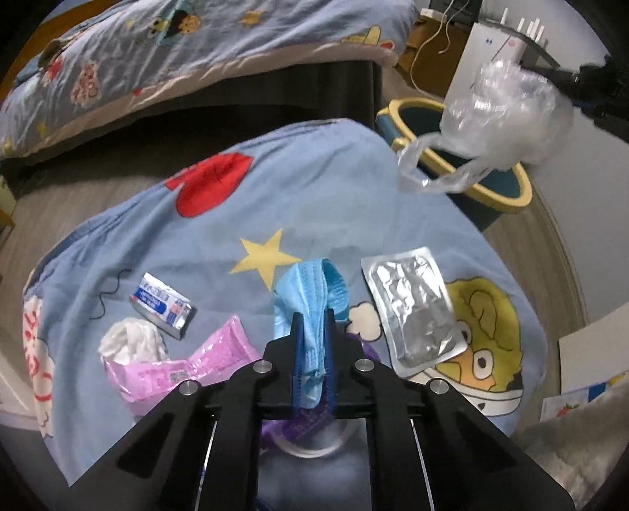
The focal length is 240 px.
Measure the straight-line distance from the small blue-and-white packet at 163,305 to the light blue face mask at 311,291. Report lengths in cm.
Approximately 11.4 cm.

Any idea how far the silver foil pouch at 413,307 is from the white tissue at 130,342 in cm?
Approximately 21.1 cm.

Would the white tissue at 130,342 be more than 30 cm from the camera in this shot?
No.

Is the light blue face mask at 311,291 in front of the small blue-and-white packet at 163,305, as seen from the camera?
Yes.

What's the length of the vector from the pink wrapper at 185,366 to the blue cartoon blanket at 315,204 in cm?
Approximately 16.9 cm.

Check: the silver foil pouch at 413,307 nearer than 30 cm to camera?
Yes.

